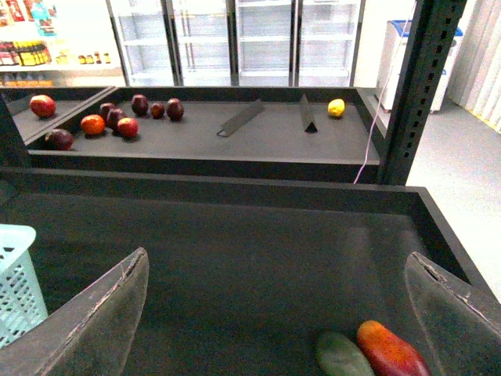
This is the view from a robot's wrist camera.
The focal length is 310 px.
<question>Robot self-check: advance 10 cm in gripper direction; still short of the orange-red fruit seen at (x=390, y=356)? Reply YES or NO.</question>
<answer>YES</answer>
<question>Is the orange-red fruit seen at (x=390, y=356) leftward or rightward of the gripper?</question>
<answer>right</answer>
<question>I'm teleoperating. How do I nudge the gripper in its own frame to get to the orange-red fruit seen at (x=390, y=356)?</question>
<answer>right by 19.2 cm, down by 35.8 cm, forward by 19.1 cm</answer>
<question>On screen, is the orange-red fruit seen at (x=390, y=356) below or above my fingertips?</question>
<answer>below</answer>
